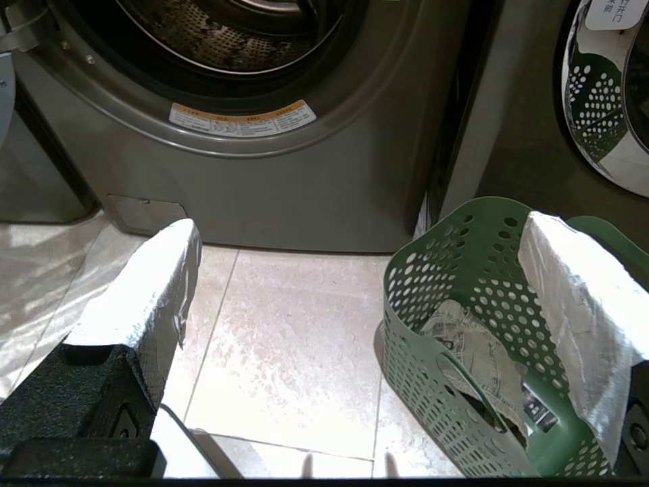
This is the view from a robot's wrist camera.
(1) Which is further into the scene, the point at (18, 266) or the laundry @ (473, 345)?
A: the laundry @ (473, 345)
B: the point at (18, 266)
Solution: B
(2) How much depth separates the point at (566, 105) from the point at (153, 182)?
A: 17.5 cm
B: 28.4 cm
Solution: B
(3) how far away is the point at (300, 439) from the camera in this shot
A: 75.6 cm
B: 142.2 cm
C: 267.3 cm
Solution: A
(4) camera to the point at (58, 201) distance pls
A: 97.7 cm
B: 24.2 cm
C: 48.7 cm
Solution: A
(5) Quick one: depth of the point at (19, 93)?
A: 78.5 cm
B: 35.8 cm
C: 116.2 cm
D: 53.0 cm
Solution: A
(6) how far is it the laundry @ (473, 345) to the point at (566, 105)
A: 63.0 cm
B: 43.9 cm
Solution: B
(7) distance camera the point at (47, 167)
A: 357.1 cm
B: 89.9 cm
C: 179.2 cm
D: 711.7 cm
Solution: B
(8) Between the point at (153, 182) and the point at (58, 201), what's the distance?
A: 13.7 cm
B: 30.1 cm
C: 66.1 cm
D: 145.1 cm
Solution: B
